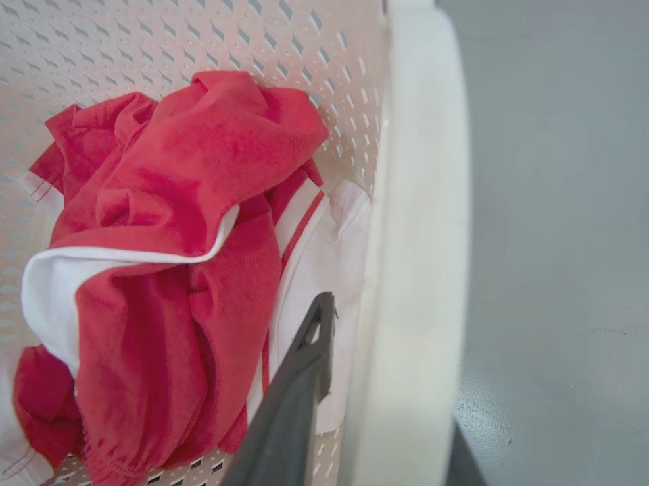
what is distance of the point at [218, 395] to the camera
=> about 0.121 m
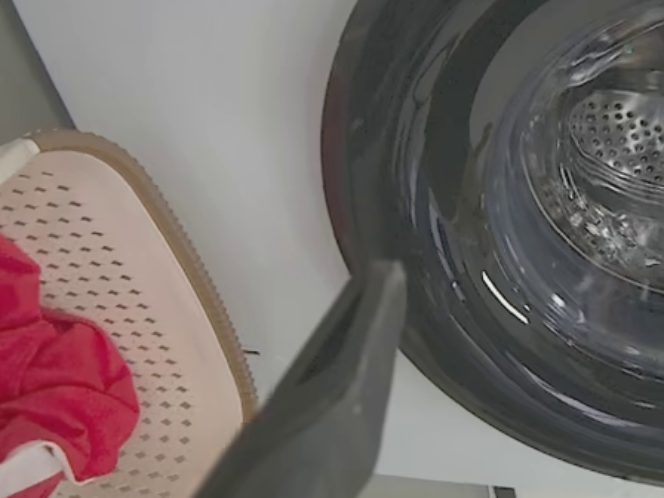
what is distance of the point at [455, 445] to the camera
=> about 0.641 m
